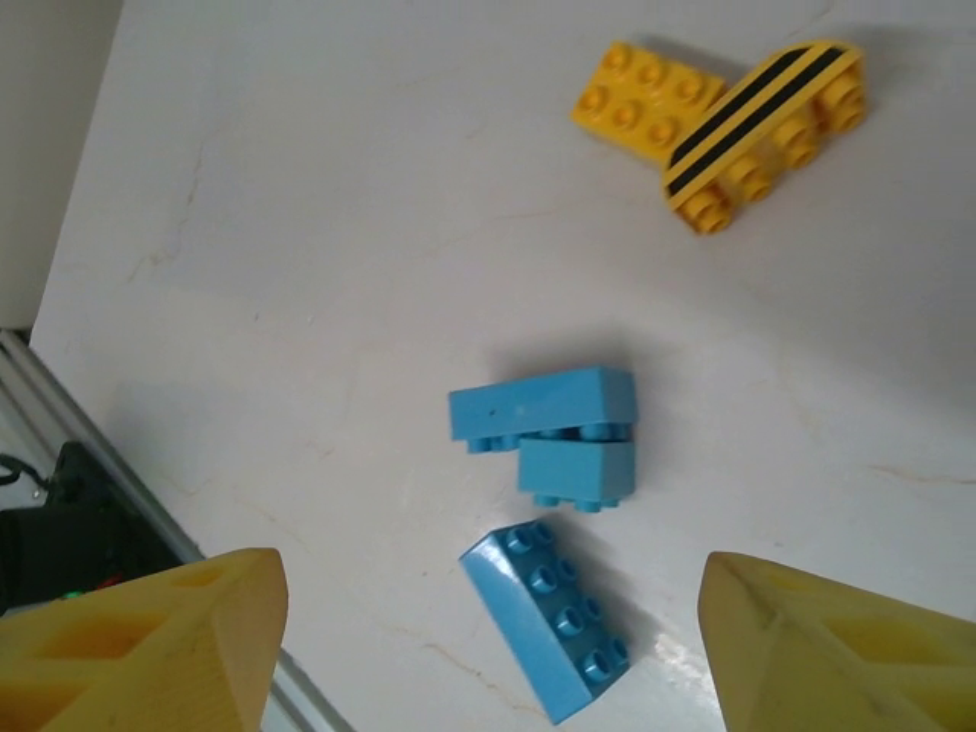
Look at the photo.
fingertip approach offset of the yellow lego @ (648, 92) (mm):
161
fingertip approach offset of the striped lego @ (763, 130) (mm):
120
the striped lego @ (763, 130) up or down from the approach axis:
up
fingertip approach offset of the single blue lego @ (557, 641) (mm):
66
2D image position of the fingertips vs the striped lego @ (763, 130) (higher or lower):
lower
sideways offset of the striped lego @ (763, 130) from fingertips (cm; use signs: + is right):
+7.9
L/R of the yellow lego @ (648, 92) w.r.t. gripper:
right
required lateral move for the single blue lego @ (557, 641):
right
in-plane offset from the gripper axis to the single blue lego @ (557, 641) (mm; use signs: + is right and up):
(+22, -97)
